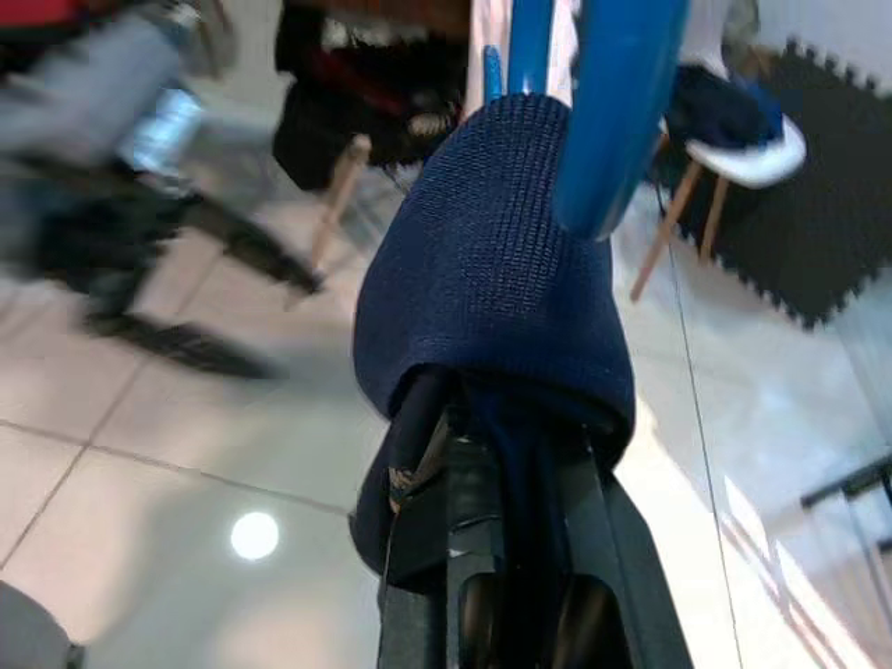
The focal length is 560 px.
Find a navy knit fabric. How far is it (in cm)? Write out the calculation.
Pixel: (478, 286)
Opposite edges: (494, 371), (548, 98)
Apparent size = √((548 - 494)² + (371 - 98)²) = 278 px
Actual size ≈ 4.6 cm
Distance = focal length · actual size / apparent size = 560 · 4.6 / 278 = 9.3 cm
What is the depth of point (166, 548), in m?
0.82
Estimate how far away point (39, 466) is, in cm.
86.2
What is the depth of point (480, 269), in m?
0.10
